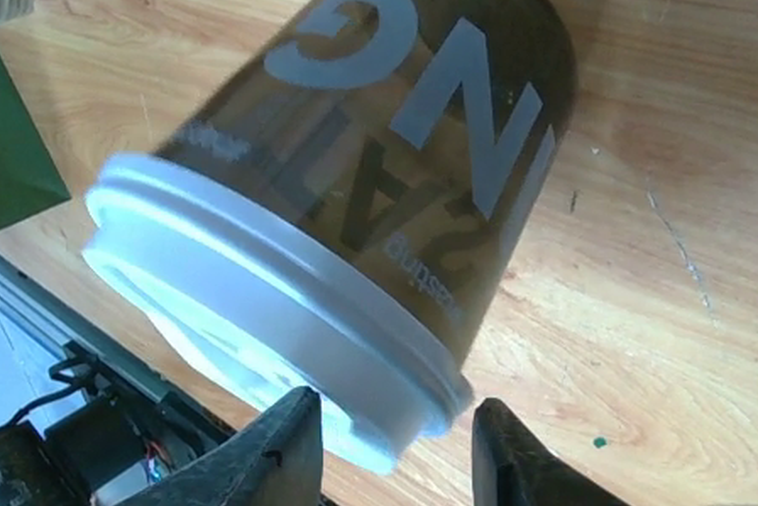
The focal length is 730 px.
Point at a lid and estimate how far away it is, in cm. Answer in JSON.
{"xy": [269, 312], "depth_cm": 11.8}
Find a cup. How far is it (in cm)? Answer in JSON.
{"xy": [308, 231], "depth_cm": 12.3}
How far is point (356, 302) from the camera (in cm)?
11.8
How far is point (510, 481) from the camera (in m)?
0.096
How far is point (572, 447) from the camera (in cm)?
25.8
